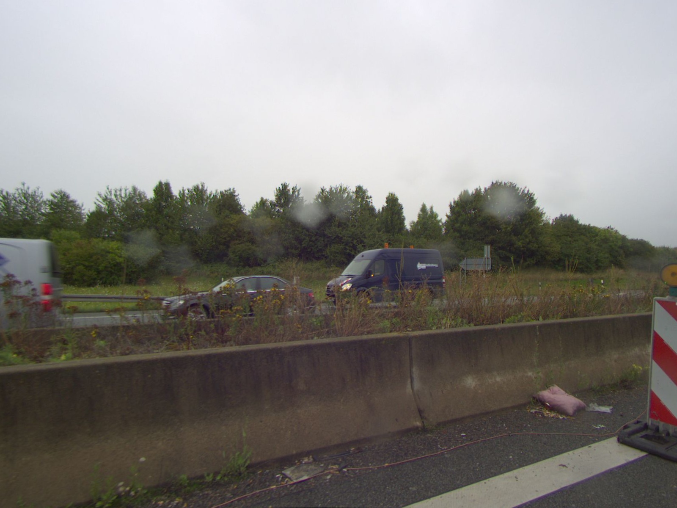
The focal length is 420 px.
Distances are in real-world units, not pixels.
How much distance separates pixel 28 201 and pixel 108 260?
72.7m

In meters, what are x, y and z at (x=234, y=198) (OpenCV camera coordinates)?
(-15.56, -7.99, 61.82)

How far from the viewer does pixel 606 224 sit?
64.7 meters

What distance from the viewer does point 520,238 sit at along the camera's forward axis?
52.0 m

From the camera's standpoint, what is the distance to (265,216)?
54.3 m

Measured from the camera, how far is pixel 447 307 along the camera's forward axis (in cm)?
556

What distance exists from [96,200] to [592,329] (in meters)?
63.4

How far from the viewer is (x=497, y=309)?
5210 millimetres

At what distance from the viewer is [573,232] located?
5696 centimetres

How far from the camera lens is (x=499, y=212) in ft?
176

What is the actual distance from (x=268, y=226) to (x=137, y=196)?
19470 millimetres

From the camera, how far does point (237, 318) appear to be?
15.6 feet

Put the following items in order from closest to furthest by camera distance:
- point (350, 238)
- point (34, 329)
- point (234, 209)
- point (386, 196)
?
point (34, 329)
point (350, 238)
point (386, 196)
point (234, 209)

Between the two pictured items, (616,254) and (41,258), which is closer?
(41,258)

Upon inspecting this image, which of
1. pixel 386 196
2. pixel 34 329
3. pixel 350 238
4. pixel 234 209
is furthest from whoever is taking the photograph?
pixel 234 209

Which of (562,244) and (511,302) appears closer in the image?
(511,302)

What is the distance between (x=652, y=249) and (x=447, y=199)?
30.3 m

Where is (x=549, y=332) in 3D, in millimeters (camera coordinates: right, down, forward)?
(2449, 883, 4951)

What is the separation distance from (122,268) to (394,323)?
4470 mm

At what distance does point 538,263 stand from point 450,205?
13043 mm

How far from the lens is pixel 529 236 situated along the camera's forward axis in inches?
2071

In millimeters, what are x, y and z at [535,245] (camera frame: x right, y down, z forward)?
(24626, -1038, 53181)

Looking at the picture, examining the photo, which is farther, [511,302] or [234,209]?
[234,209]
